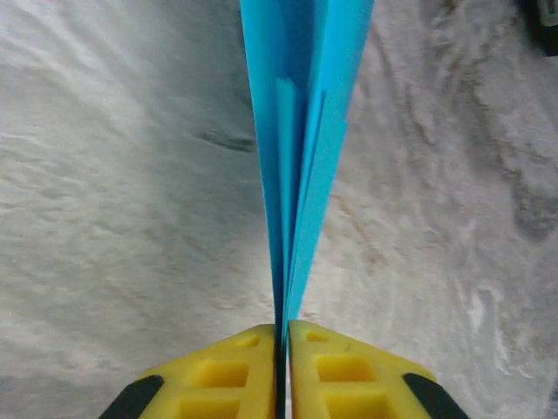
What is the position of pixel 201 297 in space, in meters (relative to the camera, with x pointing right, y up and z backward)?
(-0.031, -0.034, -0.134)

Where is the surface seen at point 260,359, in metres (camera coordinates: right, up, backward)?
(-0.004, -0.031, -0.070)

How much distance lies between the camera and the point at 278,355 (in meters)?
0.080

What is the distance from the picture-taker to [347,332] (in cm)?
18.3

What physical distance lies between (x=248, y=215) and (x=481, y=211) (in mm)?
193

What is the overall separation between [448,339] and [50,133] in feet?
0.865

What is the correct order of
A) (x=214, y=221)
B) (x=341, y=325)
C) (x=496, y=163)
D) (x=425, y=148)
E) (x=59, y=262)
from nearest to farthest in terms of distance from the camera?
1. (x=59, y=262)
2. (x=214, y=221)
3. (x=341, y=325)
4. (x=425, y=148)
5. (x=496, y=163)

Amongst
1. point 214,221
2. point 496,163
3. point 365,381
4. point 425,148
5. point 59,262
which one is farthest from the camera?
point 496,163

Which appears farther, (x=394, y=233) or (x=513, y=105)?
(x=513, y=105)

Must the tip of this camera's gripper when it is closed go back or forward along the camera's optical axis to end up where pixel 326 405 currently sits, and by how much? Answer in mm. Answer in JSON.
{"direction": "back", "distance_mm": 36}

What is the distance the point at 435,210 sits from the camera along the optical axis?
215mm

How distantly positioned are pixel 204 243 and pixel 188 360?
6.5cm

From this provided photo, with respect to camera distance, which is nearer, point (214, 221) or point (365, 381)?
point (365, 381)

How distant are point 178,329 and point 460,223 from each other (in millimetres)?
197

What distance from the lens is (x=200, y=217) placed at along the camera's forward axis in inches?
5.13

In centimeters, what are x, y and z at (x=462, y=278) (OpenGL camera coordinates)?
(13.1, -4.9, -24.3)

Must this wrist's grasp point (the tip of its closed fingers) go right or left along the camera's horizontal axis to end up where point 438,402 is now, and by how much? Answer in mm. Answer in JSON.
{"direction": "right", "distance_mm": 25}

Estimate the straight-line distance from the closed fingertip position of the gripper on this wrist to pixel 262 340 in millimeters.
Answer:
15

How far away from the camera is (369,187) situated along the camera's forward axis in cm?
18.0

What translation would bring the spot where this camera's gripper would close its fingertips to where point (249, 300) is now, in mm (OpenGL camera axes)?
(-14, -4, -53)

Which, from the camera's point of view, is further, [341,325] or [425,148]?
[425,148]

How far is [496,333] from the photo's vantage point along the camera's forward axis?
285mm

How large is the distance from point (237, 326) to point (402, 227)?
0.367 feet

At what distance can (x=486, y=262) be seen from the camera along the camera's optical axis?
26.1cm

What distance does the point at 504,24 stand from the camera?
0.777 feet

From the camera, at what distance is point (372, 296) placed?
0.626ft

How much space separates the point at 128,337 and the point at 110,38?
0.330ft
